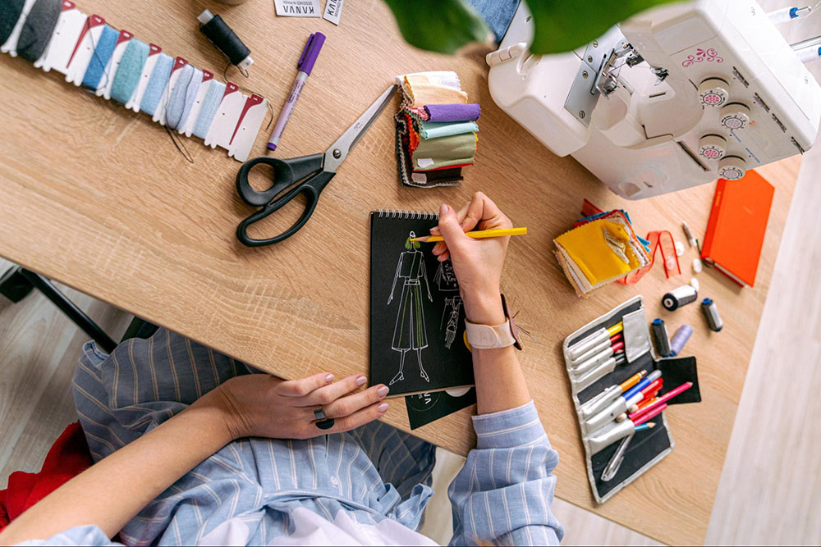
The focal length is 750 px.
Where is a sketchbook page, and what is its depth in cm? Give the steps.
Pixel: (413, 310)
Edge pixels: (396, 213), (428, 390)
Size in the image = sqrt((428 - 396)**2 + (390 - 213)**2) = 180 px
True size ~ 20.3 cm
Distance from the camera = focal length * true size / size in the image = 750 * 20.3 / 180 = 84.6 cm
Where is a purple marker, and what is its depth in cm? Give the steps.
Pixel: (297, 85)
Edge pixels: (270, 149), (319, 32)
Size in the image = sqrt((319 - 270)**2 + (149 - 32)**2) = 127 px
True size ~ 13.3 cm
Distance from the camera = focal length * true size / size in the image = 750 * 13.3 / 127 = 78.5 cm
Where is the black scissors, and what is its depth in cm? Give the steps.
Pixel: (300, 175)
Edge pixels: (236, 231), (396, 90)
Size in the image = sqrt((396 - 236)**2 + (231 - 90)**2) = 213 px
True size ~ 22.2 cm
Distance from the camera = focal length * true size / size in the image = 750 * 22.2 / 213 = 78.2 cm
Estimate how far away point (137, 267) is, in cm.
71.5
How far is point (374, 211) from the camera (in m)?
0.826
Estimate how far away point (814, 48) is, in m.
0.860
